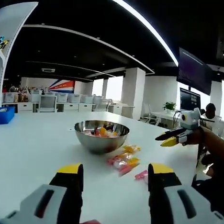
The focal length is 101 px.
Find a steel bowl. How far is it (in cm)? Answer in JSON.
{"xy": [101, 143], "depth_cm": 27.7}
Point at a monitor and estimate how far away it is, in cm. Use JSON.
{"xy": [194, 72], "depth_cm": 70.9}
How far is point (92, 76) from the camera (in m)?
6.021
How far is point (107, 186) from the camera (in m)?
0.193
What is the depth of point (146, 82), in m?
5.072
